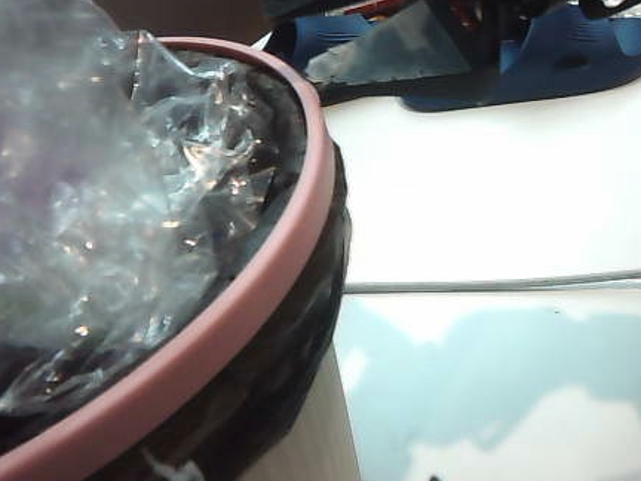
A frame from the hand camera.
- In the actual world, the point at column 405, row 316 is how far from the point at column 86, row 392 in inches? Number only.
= 14.7
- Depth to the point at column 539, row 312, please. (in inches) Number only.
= 19.2
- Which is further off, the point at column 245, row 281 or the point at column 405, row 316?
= point at column 405, row 316
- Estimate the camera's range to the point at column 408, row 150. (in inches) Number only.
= 27.0
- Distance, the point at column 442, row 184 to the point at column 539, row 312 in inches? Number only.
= 7.2
